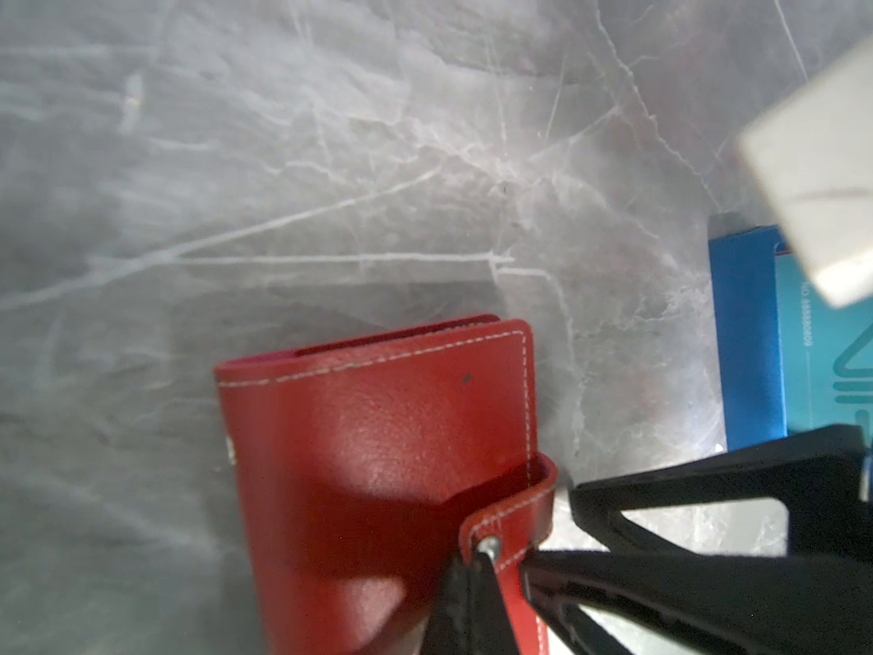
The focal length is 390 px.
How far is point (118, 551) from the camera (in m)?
0.078
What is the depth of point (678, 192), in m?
0.163
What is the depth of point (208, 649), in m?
0.086
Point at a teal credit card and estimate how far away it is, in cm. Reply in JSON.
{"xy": [863, 357], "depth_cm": 16.1}
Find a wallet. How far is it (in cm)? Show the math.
Location: (387, 461)
Endpoints: (248, 543), (554, 488)
Size in the image = sqrt((554 - 248)**2 + (543 - 488)**2) = 311 px
Actual size ~ 7.2 cm
Depth = focal length * actual size / size in the image = 390 * 7.2 / 311 = 9.0 cm
